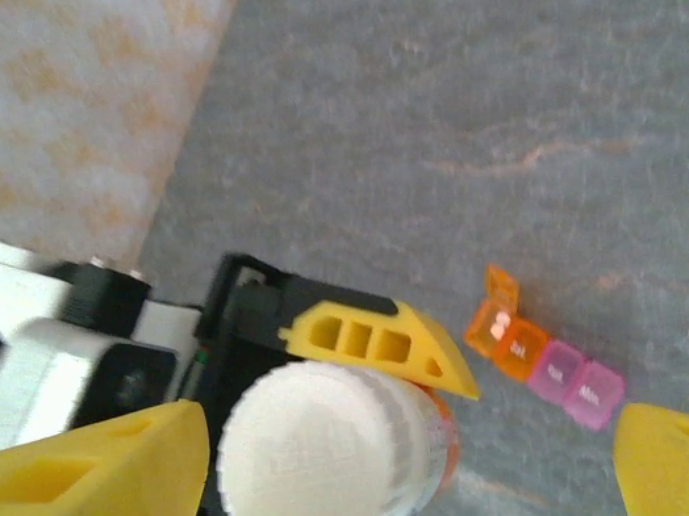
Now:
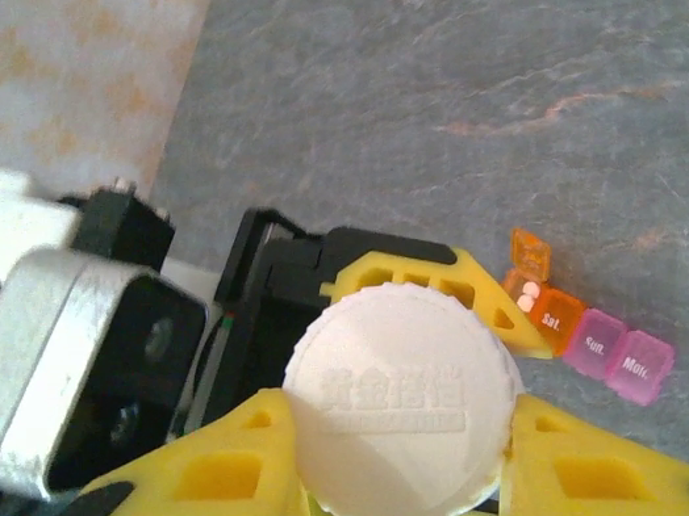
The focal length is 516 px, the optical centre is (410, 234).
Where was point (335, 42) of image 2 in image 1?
[339, 78]
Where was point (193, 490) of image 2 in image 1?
on the gripper
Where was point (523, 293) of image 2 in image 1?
[496, 322]
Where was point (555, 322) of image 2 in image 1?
[521, 350]
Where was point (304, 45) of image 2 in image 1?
[310, 78]
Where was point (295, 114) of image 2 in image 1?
[298, 142]
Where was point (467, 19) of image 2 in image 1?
[459, 67]
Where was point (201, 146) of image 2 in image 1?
[209, 164]
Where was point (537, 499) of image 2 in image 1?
on the gripper
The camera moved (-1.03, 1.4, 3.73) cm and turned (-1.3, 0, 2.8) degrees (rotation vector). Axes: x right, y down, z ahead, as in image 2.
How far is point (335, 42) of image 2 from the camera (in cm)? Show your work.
In image 1: (339, 78)
Lens distortion: small
Corrected for the turn = (339, 78) rotated by (1.3, 0, -2.8) degrees = (331, 69)
Disparity in y = 69 - 42 = 27 px
Pixels from centre = 69 - 234 = -165 px
Depth = (focal length × move down - pixels from centre × move ahead) / disparity = (516 × 1.4 - (-165) × 3.73) / 27 = (722.4 - (-615.45)) / 27 = 1337.85 / 27 = 49.5 cm
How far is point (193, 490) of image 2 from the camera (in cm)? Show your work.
In image 1: it moves with the camera, so can't triangulate
Estimated depth ≈ 6.4 cm
